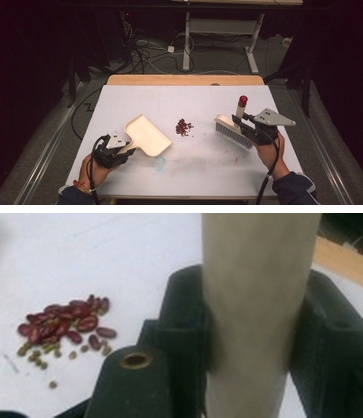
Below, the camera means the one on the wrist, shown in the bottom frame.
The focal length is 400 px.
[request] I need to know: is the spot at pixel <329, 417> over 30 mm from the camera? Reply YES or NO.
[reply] YES
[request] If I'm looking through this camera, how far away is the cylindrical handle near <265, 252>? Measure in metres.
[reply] ~0.072 m
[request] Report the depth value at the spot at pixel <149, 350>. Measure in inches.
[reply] ~3.0 in
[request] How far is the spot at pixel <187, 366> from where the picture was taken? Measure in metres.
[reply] ~0.078 m
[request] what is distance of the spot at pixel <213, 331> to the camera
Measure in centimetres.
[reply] ~9.0 cm
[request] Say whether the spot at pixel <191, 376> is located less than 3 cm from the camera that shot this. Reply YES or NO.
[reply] NO
